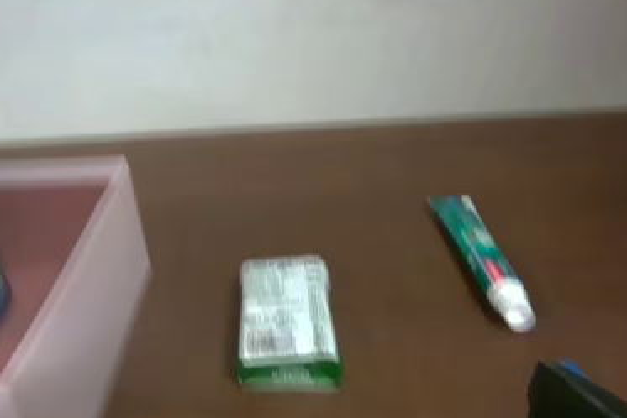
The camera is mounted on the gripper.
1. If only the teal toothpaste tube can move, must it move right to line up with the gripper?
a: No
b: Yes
a
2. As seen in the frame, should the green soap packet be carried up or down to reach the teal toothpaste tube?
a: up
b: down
a
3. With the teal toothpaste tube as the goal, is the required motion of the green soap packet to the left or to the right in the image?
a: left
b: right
b
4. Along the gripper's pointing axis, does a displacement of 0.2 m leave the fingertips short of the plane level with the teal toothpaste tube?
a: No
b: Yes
b
